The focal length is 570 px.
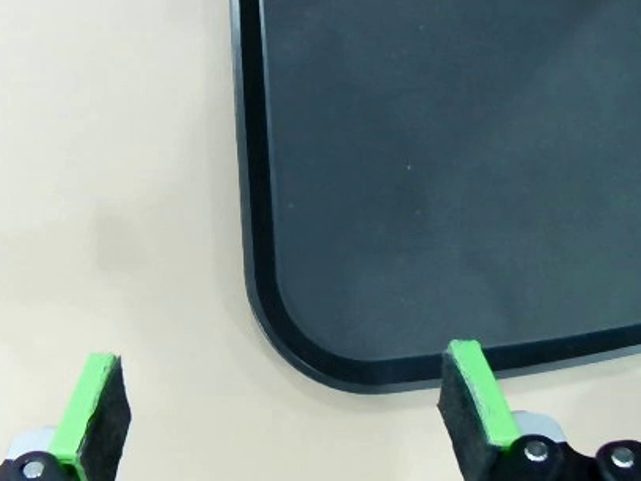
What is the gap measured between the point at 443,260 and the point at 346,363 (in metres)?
0.068

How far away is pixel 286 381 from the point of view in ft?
0.876

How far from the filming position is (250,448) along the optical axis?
263mm

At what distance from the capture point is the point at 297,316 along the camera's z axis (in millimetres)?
266

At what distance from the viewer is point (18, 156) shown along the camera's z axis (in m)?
0.264

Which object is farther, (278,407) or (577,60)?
(577,60)

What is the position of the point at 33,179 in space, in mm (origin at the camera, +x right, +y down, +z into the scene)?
(-146, -30, 264)

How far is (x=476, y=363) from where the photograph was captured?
0.419 feet

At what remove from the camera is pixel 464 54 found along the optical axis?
0.930 ft

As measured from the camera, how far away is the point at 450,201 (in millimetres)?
276

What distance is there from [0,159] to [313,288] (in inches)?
6.92

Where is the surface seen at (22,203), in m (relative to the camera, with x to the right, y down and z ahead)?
(-0.152, -0.017, 0.263)

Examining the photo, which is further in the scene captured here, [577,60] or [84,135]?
[577,60]

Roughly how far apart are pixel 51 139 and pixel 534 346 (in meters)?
0.268

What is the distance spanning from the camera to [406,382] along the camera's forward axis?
256 millimetres

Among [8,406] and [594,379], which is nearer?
[8,406]

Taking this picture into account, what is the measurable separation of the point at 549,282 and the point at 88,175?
240 mm

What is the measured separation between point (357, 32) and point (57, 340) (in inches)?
8.60

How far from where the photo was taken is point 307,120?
273 millimetres

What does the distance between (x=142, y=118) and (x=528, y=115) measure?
20.1 centimetres

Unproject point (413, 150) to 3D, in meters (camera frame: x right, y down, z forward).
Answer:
(0.046, -0.044, 0.276)
